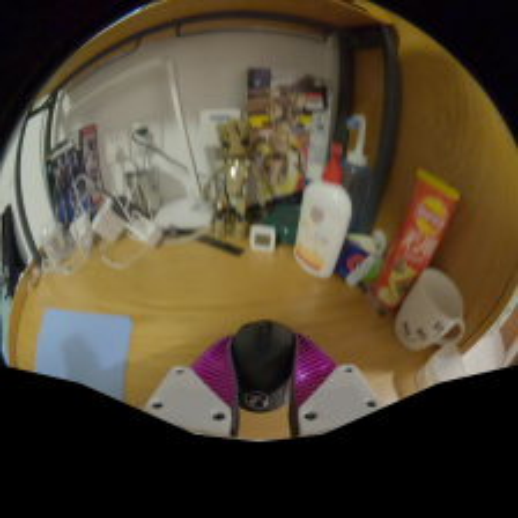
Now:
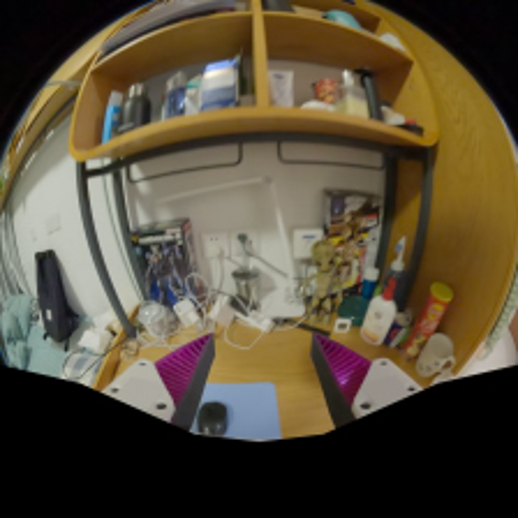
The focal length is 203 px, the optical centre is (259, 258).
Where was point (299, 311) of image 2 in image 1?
[204, 218]
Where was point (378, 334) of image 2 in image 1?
[321, 253]
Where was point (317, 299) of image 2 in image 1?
[224, 197]
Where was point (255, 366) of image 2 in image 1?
[120, 291]
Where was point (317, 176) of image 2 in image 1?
[240, 57]
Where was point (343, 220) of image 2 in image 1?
[268, 95]
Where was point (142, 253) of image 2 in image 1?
[51, 170]
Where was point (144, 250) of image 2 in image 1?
[53, 167]
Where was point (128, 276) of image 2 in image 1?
[48, 203]
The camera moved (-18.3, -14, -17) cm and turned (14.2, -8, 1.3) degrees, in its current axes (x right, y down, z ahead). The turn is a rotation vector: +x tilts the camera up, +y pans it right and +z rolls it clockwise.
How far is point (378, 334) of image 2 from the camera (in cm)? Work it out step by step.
In image 1: (321, 253)
Lens distortion: too large to triangulate
Depth by eye ≈ 44.3 cm
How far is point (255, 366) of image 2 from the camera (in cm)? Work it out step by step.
In image 1: (120, 291)
Lens distortion: too large to triangulate
Depth by eye ≈ 45.7 cm
